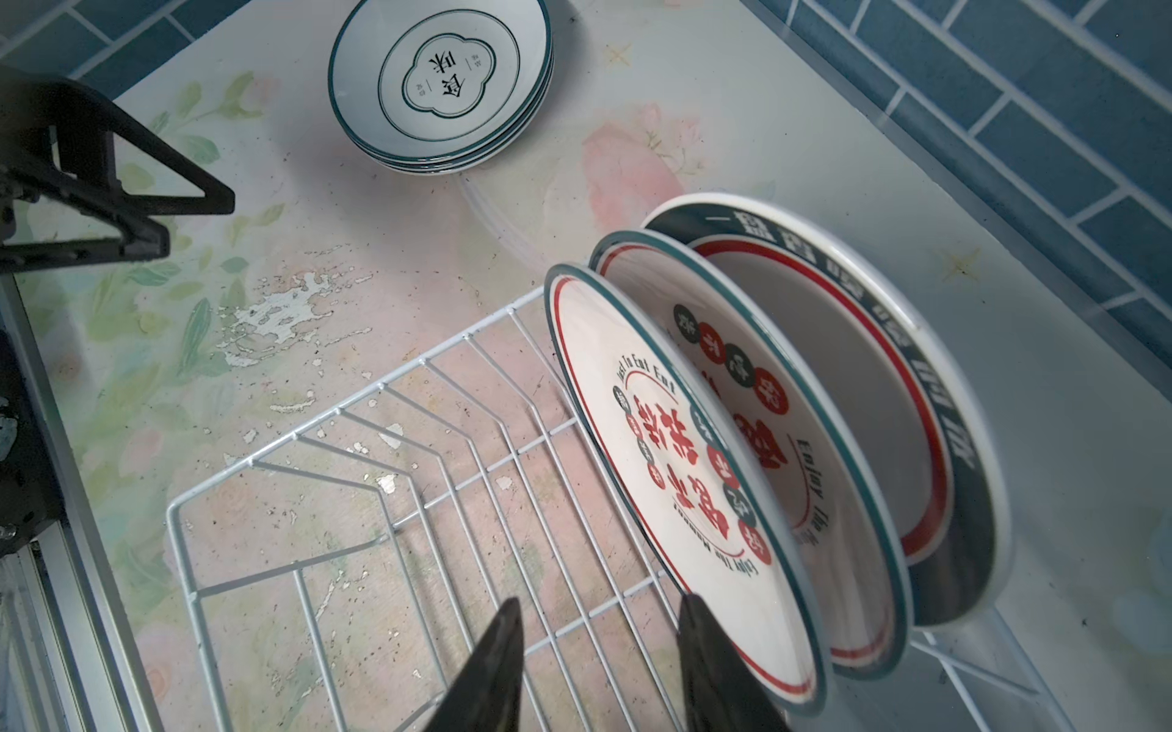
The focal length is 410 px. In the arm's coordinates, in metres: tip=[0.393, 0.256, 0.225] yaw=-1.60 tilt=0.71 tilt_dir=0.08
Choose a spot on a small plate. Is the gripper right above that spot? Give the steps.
Small plate: pixel (876, 357)
Where the gripper would land: (618, 531)
Error right in the image ≈ 0.089 m
Error up in the image ≈ 0.066 m
Image right, in the arm's axes = (cos(yaw), sin(yaw)) = (cos(-1.60), sin(-1.60)) = (-0.029, -1.000)
Image up, in the arm's axes = (-sin(yaw), cos(yaw)) = (1.000, -0.029)
Move = error right · image right + error up · image up = 0.089 · (-0.029, -1.000) + 0.066 · (1.000, -0.029) = (0.063, -0.091) m
Goal = tip + move = (0.393, 0.256) + (0.063, -0.091) = (0.456, 0.165) m
Length of the move = √(0.063² + (-0.091)²) = 0.111 m
Lined up (within 0.02 m)? 0.111 ≥ 0.02, so no
